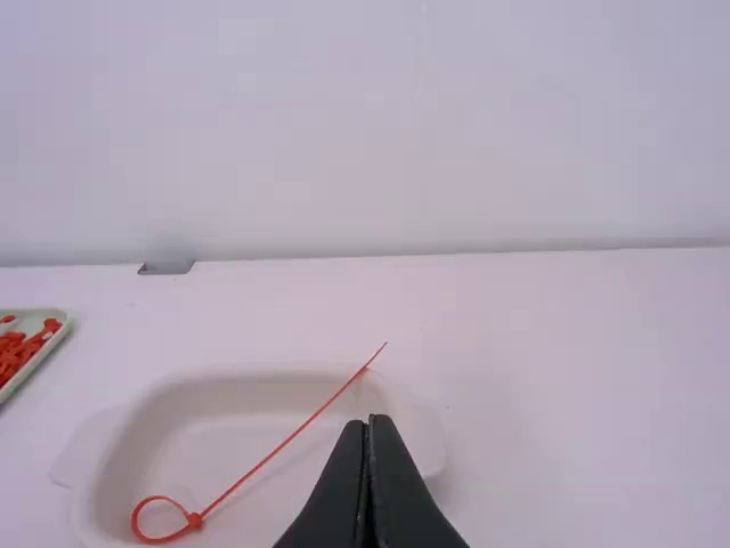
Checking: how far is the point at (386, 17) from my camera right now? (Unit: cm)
46.7cm.
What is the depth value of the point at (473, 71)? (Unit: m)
0.494m.
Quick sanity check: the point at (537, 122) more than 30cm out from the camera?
Yes.
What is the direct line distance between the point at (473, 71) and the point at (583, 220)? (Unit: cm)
24.5cm.
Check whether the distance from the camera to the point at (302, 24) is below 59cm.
Yes.
